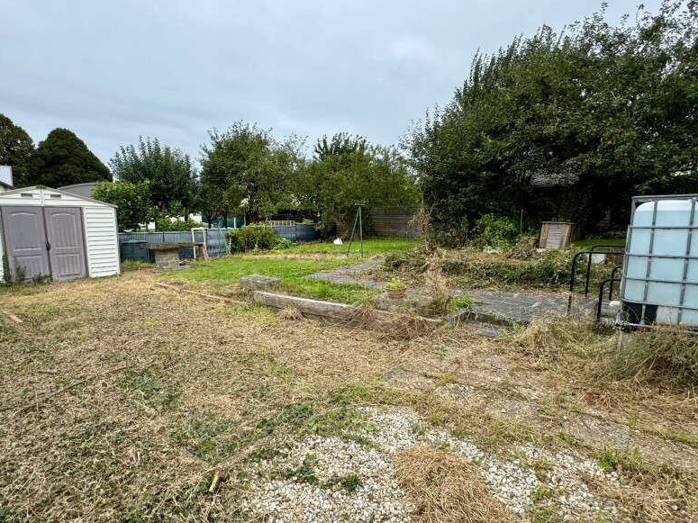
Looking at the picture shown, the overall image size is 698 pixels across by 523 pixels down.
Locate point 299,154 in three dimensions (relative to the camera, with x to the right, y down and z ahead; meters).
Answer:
(-3.09, -6.32, 21.59)

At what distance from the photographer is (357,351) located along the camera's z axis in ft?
13.4

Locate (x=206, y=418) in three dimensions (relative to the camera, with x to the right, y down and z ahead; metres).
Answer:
(-1.10, 1.21, 2.62)

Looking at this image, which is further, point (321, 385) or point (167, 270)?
point (167, 270)

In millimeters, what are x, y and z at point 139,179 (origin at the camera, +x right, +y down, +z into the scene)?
(-10316, -3952, 16995)

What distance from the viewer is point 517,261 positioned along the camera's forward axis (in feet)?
27.1

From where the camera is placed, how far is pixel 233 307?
5.92 meters

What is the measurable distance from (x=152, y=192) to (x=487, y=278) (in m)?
16.5

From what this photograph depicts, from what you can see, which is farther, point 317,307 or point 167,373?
point 317,307

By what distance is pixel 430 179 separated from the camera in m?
12.7

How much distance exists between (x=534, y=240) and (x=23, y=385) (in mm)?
11959

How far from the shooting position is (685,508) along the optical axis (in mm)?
1863

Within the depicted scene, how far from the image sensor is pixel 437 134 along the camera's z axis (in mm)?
12744

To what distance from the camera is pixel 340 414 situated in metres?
2.72

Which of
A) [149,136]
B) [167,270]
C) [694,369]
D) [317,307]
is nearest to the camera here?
[694,369]

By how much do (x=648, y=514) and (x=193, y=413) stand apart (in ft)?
9.25

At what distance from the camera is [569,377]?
3.46 metres

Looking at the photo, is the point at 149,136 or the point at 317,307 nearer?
the point at 317,307

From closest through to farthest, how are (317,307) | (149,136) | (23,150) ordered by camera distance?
(317,307) < (149,136) < (23,150)

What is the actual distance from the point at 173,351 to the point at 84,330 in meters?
1.76

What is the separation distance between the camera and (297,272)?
9083 millimetres

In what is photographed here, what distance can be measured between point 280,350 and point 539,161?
11.1 metres

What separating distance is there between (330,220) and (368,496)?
1747 cm
